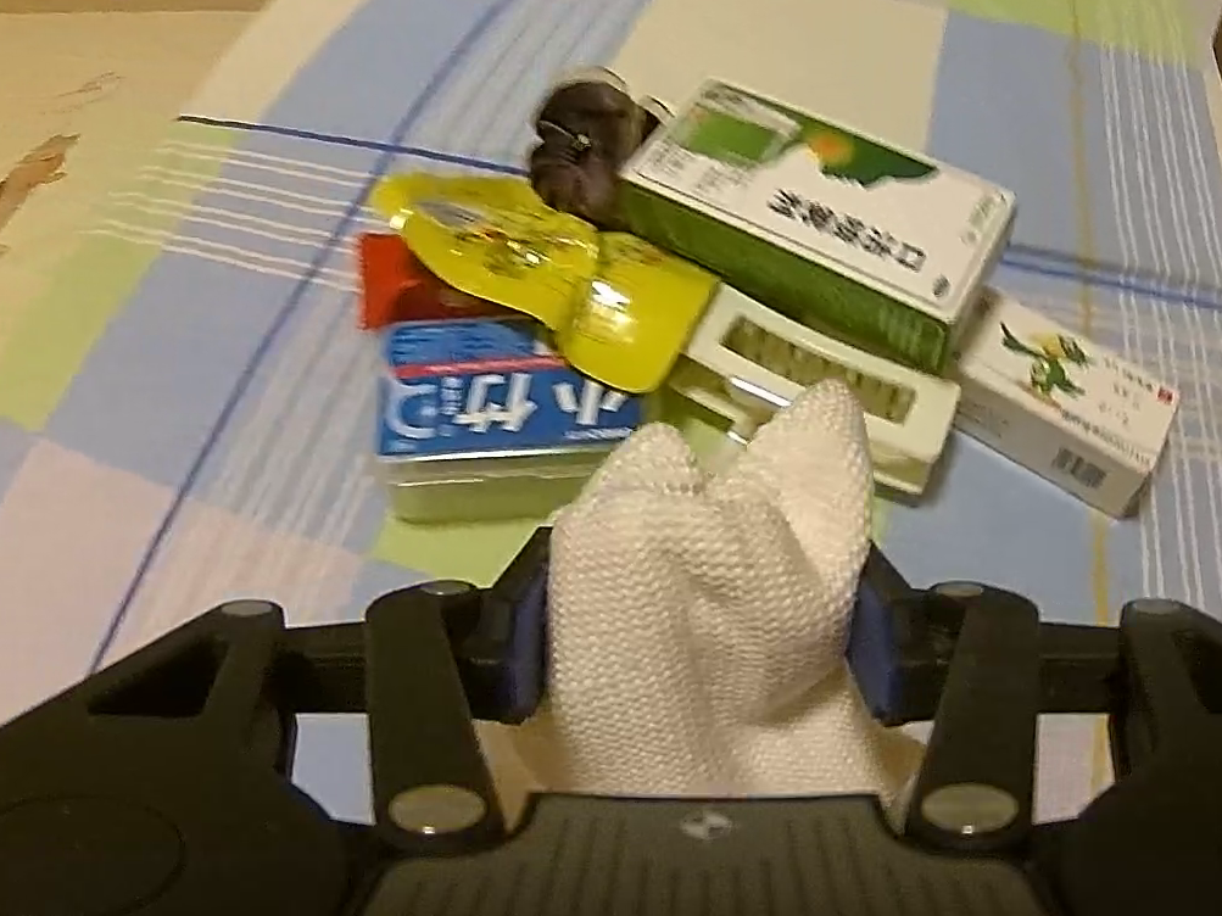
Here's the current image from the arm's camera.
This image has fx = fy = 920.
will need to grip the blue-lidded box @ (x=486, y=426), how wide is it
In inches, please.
It's about 3.0 in across.
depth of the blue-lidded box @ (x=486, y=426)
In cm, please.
Looks like 24.5 cm.
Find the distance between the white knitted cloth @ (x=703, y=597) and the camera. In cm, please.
Maybe 12.4 cm.
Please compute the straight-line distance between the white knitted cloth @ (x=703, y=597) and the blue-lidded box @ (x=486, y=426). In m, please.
Roughly 0.136 m.
